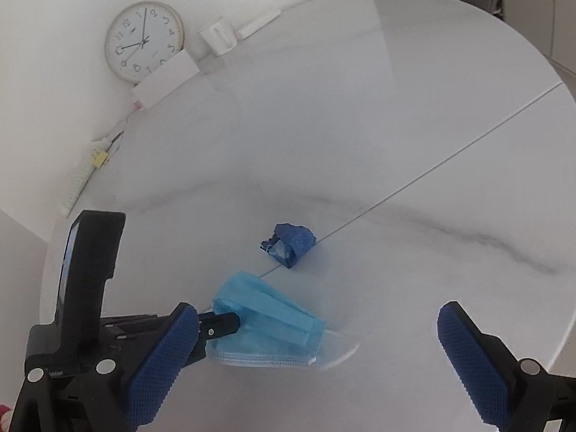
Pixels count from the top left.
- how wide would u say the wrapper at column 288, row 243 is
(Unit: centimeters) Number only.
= 3.8
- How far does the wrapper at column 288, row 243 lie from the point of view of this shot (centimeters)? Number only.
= 26.3
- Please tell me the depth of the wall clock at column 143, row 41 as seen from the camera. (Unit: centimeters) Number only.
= 59.9
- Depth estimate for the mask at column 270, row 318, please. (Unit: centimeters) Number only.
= 22.9
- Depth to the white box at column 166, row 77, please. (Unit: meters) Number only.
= 0.654
